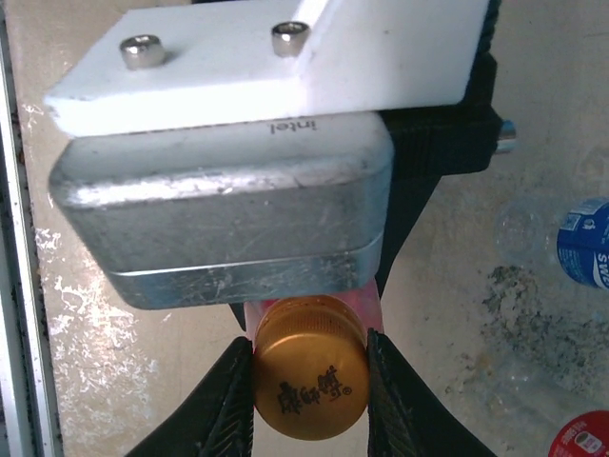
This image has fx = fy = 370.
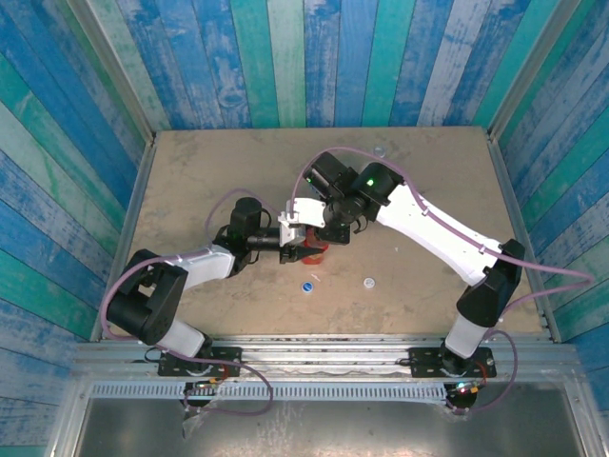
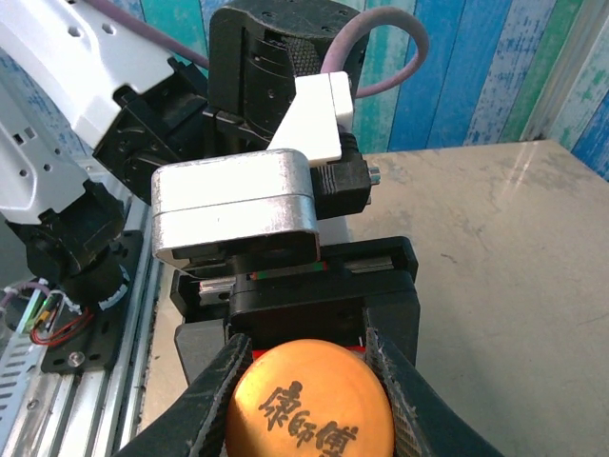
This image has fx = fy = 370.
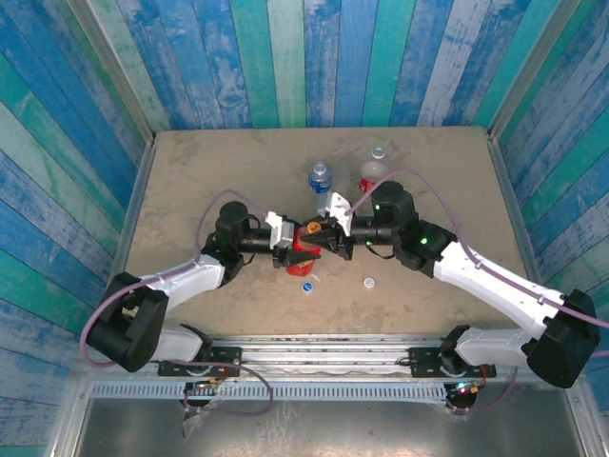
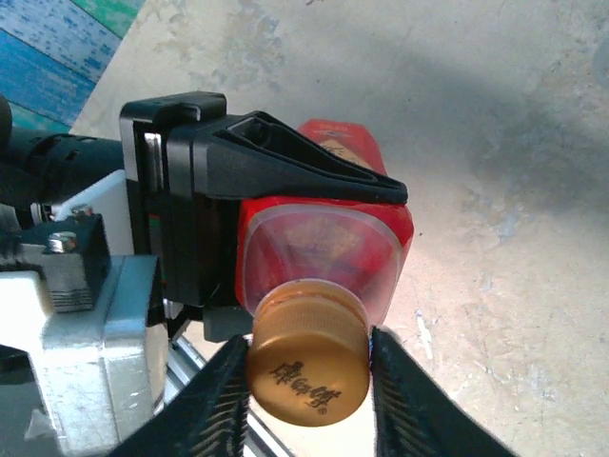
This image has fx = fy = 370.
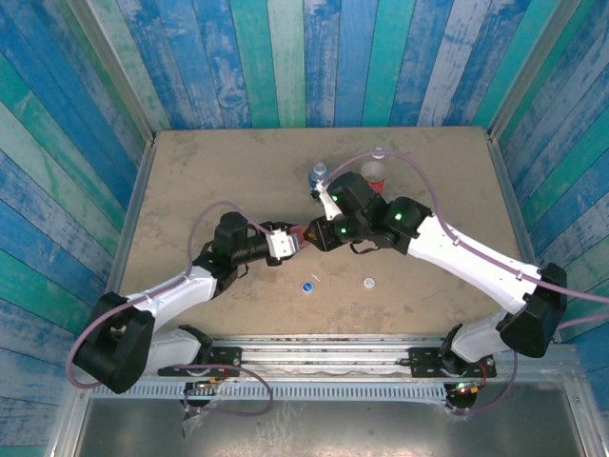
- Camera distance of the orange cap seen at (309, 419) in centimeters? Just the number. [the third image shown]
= 6.5
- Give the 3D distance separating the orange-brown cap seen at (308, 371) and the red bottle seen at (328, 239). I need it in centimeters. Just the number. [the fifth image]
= 4.3
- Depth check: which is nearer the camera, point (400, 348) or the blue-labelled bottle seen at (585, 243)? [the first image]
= blue-labelled bottle seen at (585, 243)
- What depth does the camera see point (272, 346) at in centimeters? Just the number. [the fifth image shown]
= 8.4
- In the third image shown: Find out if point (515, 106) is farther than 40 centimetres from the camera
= yes
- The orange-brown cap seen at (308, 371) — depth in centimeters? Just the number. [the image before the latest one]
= 8.5
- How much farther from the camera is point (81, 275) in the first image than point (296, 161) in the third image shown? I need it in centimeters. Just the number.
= 18.8
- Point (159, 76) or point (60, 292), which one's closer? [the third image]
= point (159, 76)
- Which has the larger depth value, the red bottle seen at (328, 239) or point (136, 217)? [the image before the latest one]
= point (136, 217)
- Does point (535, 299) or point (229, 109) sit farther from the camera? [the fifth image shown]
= point (229, 109)
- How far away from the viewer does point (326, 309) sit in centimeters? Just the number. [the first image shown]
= 8.8
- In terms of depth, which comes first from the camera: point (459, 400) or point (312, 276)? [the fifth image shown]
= point (312, 276)
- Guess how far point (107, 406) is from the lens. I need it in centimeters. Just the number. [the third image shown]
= 35.1
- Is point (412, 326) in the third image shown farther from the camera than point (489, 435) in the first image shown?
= no
